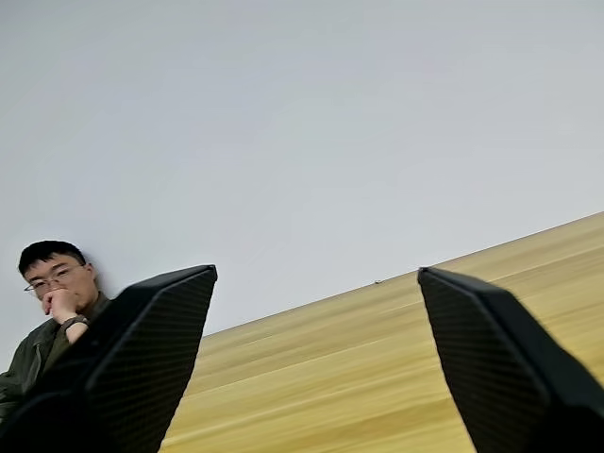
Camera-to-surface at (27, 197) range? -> 80 centimeters
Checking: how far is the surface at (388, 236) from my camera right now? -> 76 centimeters
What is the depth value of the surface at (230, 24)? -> 70 centimeters
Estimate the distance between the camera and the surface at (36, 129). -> 77 centimeters
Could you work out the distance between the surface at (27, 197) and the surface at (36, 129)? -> 19 centimeters
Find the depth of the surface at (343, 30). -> 69 centimeters
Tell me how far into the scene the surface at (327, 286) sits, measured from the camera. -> 80 centimeters
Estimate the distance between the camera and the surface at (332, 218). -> 76 centimeters
